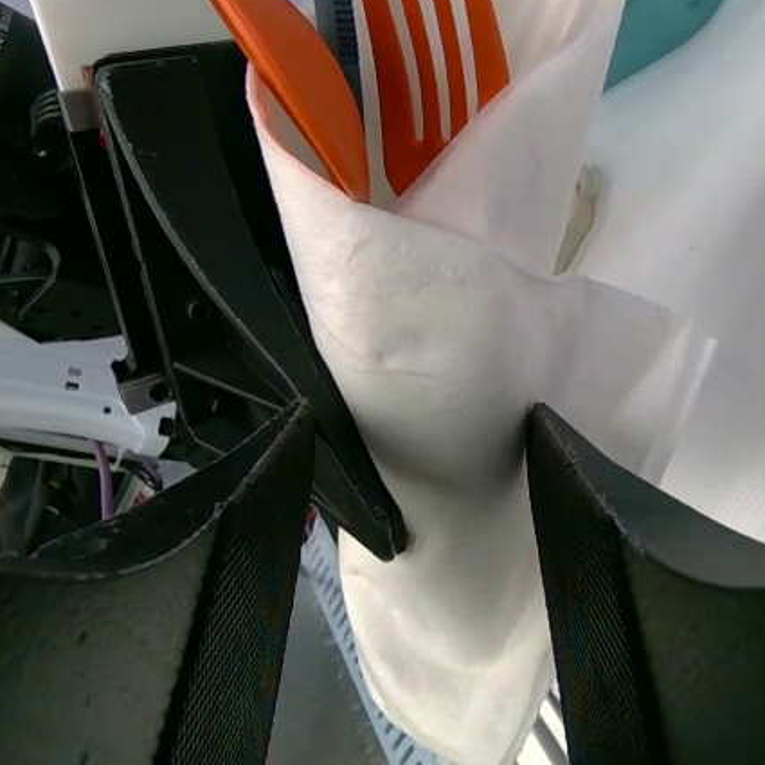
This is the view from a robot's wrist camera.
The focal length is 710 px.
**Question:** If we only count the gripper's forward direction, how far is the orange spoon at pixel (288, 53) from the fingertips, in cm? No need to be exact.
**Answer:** around 1 centimeter

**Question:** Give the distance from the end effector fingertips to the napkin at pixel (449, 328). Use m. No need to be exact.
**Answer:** around 0.04 meters

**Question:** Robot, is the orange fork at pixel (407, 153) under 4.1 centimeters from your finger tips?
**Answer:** no

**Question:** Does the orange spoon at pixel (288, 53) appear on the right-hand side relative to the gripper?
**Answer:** no

